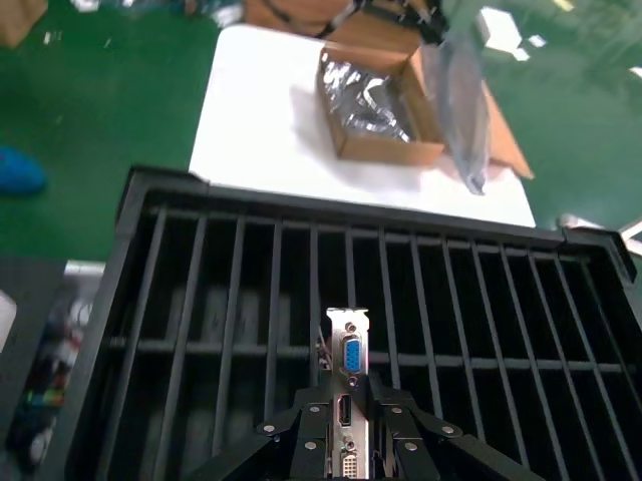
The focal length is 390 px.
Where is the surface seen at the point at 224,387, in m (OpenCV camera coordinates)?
(-0.085, 0.124, 0.335)

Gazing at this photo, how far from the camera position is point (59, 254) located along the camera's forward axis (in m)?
1.241

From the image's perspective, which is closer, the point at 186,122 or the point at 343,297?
the point at 343,297

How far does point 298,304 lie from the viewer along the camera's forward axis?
459 mm

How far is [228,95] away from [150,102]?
3.766 feet

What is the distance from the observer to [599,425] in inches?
15.95

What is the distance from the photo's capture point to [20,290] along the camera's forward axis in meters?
0.898

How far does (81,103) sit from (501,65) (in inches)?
89.21

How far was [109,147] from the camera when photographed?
1.487 meters

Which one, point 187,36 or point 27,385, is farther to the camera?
point 187,36

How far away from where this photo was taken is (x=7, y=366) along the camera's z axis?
81.7cm

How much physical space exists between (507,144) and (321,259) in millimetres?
530

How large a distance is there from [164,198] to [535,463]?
456 mm

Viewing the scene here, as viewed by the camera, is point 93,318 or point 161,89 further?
point 161,89

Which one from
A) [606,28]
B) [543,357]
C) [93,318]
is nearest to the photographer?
[93,318]

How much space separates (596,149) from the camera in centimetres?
214.0

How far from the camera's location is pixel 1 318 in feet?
2.676

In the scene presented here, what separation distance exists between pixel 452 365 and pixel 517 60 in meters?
2.653

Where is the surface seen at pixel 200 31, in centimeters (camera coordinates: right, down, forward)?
(-61.5, -105.7, 194.6)

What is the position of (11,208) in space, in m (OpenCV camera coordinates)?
(-1.027, -0.112, 1.280)

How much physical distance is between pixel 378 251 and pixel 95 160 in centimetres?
138.9

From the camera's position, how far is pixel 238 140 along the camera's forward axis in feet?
2.118

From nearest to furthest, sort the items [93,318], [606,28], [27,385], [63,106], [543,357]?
[93,318] < [543,357] < [27,385] < [63,106] < [606,28]
